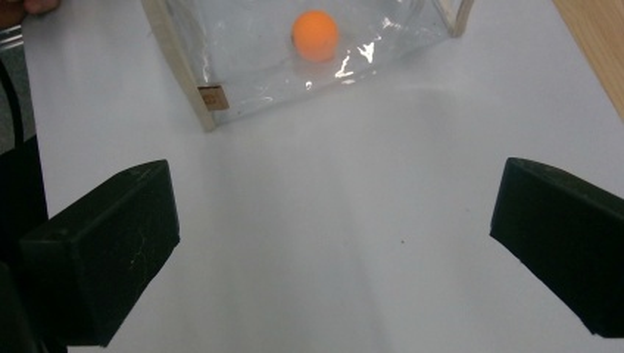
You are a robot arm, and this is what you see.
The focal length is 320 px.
1. what is distance of the ball at pixel (317, 33) to the camera
Report lengths in centimeters.
27.3 centimetres.
2. Distance between pixel (593, 118) and the bag wall at pixel (183, 66) please
Report lengths in centimeters.
32.5 centimetres.
3. Which object, the bag wall at pixel (183, 66) or pixel (365, 214), has more distance to the camera?
Pixel (365, 214).
